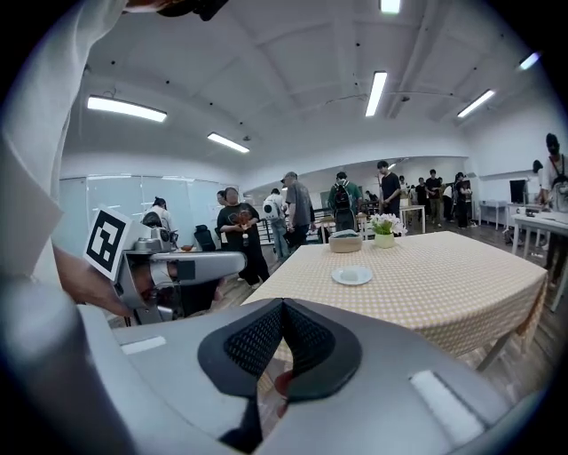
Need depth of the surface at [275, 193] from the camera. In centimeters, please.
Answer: 304 centimeters
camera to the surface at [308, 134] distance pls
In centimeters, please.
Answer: 344 centimeters
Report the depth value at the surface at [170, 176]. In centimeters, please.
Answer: 242 centimeters
